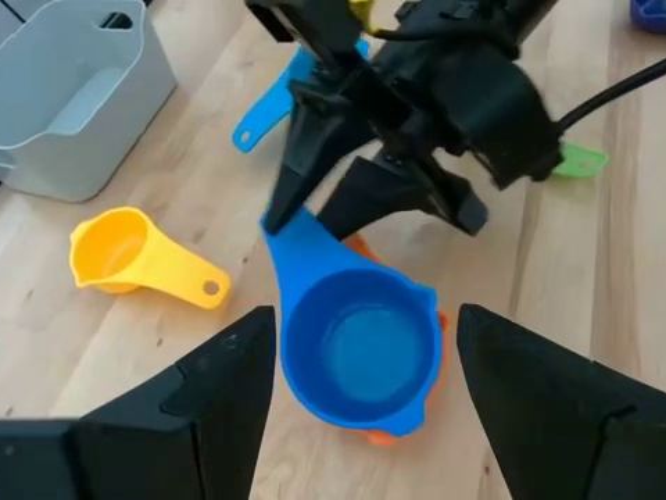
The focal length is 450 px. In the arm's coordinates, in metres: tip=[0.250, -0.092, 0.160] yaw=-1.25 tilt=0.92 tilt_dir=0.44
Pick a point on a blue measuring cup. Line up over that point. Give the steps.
Blue measuring cup: pixel (357, 346)
Going straight down, the gripper lands at: (388, 426)
Error right in the image ~ -0.015 m
Error up in the image ~ 0.047 m
Image right, in the arm's axes = (cos(yaw), sin(yaw)) = (cos(-1.25), sin(-1.25)) = (0.315, -0.949)
Image up, in the arm's axes = (-sin(yaw), cos(yaw)) = (0.949, 0.315)
Move = error right * image right + error up * image up = -0.015 * (0.315, -0.949) + 0.047 * (0.949, 0.315) = (0.040, 0.029) m
Target = tip + move = (0.250, -0.092) + (0.040, 0.029) = (0.290, -0.063) m
Distance to move = sqrt(0.040**2 + 0.029**2) = 0.049 m
Lined up before moving (within 0.02 m)? 0.049 >= 0.02, so no
